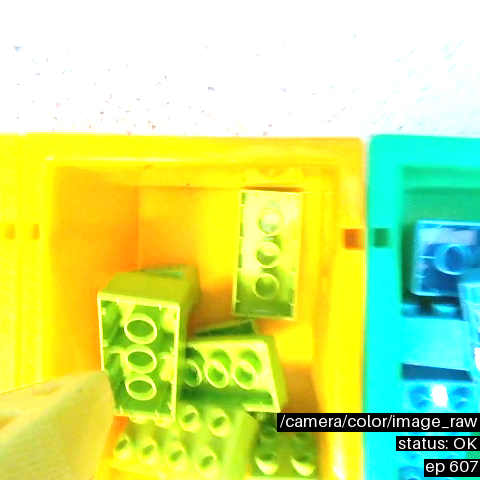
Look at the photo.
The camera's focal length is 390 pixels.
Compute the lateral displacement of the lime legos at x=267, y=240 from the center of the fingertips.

1.4 cm left

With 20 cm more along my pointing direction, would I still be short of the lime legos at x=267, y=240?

no

